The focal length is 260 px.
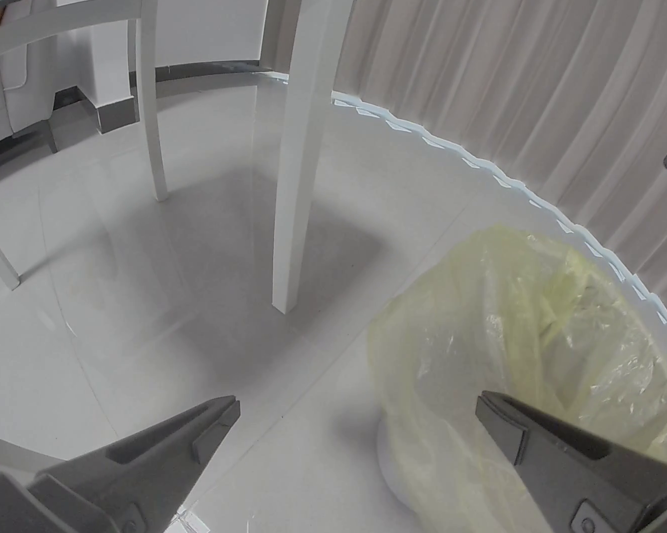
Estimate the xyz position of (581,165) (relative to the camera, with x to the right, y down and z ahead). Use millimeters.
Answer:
(1063, -449, 788)

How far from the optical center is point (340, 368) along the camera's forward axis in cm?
32.9

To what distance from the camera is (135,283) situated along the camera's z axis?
0.350 meters

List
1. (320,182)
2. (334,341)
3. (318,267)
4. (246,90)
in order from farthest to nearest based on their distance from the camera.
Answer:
(246,90)
(320,182)
(318,267)
(334,341)

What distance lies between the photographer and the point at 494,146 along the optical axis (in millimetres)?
1035

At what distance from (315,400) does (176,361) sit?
0.183 meters

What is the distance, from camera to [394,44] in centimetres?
107.0

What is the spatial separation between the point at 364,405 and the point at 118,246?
1.578 feet

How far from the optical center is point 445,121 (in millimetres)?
1108

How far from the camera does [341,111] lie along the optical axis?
3.941ft

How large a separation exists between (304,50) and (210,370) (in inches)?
13.44

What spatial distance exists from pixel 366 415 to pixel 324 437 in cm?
5.9

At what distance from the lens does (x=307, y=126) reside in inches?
7.37

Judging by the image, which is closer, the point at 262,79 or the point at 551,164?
the point at 551,164

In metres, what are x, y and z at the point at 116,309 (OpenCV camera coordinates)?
(-0.319, 0.060, 0.315)

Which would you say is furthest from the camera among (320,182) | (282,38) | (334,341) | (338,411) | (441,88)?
(282,38)

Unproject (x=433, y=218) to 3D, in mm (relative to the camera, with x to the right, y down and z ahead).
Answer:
(259, -126, 638)

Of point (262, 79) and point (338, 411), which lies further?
point (262, 79)

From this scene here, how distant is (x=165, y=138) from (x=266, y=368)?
0.786 m

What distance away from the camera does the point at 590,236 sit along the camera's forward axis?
0.874 meters

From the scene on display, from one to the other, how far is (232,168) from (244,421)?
572mm

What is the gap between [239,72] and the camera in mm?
1564

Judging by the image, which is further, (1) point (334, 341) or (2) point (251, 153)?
(2) point (251, 153)
